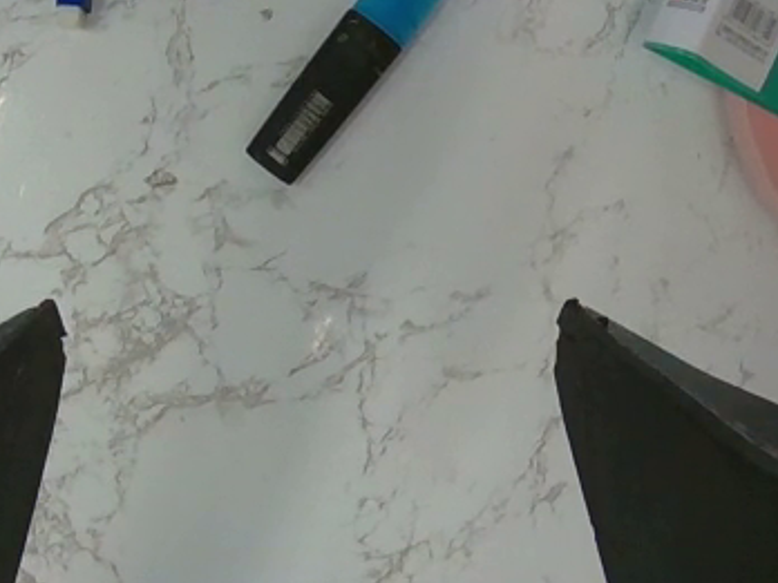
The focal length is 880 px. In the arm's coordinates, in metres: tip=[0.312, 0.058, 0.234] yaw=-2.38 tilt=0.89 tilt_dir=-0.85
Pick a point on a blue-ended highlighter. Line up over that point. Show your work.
Blue-ended highlighter: at (399, 5)
Going straight down, the gripper lands at: (289, 269)
Gap right in the picture ≈ 0.046 m
Gap up in the picture ≈ 0.107 m
Picture right, in the arm's axes = (cos(yaw), sin(yaw)) = (cos(-2.38), sin(-2.38)) = (-0.724, -0.690)
Picture up, in the arm's axes = (-sin(yaw), cos(yaw)) = (0.690, -0.724)
Move = gap right * picture right + gap up * picture up = 0.046 * (-0.724, -0.690) + 0.107 * (0.690, -0.724) = (0.041, -0.109) m
New position = tip + move = (0.312, 0.058) + (0.041, -0.109) = (0.353, -0.051) m
Length of the move = sqrt(0.041^2 + (-0.109)^2) = 0.116 m
Lined up already (within 0.02 m)? 0.116 >= 0.02, so no
